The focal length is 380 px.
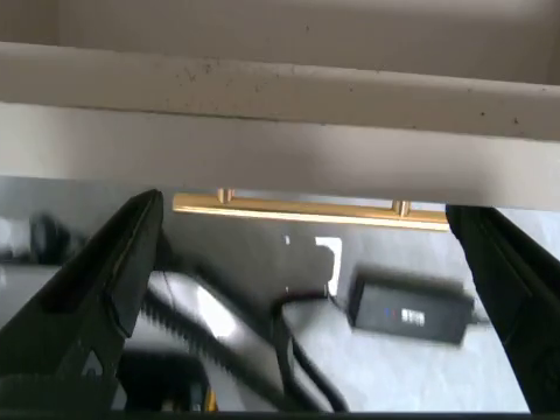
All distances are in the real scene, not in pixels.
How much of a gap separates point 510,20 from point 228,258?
568 mm

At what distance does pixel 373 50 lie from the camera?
0.258m

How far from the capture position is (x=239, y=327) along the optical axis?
1.552ft

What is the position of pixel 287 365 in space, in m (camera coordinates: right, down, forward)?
(0.010, 0.208, 0.507)

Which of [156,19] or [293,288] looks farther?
[293,288]

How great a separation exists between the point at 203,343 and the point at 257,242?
26.9 centimetres

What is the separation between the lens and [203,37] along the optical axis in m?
0.256

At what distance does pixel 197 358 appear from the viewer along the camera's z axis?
0.469m

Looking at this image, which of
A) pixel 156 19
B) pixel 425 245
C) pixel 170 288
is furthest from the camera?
pixel 425 245

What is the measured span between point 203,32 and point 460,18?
17.2 cm

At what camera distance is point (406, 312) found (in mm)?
737

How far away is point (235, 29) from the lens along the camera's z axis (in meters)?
0.255

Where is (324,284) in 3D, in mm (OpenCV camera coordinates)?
(87, 143, 735)

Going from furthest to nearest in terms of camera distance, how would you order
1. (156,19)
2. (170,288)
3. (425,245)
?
(425,245), (170,288), (156,19)

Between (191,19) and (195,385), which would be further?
(195,385)

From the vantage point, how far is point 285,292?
74.3cm

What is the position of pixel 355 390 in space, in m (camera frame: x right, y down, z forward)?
(0.163, 0.391, 0.824)

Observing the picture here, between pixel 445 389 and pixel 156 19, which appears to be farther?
pixel 445 389

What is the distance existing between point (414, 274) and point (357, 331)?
0.161m

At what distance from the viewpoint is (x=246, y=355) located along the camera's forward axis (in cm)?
47.8

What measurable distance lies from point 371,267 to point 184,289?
1.298ft

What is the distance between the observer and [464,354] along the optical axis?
2.572 feet
